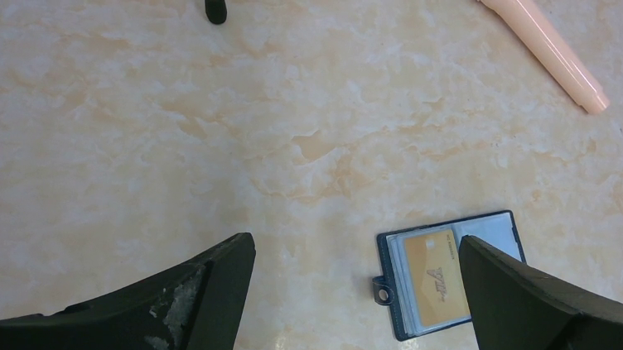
Q1. Moving sideways, through which edge could the thin credit card located at (x=432, y=248) leave the frame only after the longer trip: right or left?
A1. left

Q2. If the image centre were the origin and the x-axis pointed right, would the card holder located at (x=493, y=227)'s x value be positive or negative?
A2. positive

Q3. From the viewpoint of someone looking out from the camera, is the thin credit card located at (x=432, y=248) on their left or right?
A3. right

